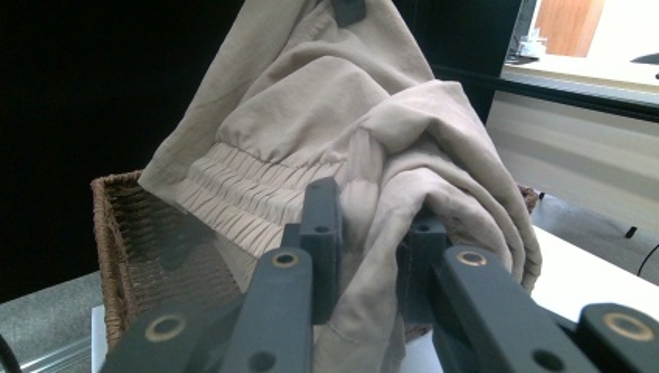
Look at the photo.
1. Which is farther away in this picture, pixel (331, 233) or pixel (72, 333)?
pixel (72, 333)
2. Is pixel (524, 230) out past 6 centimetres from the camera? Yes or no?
yes
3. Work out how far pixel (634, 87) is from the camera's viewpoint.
109.9 centimetres
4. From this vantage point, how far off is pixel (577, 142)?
129.8 centimetres
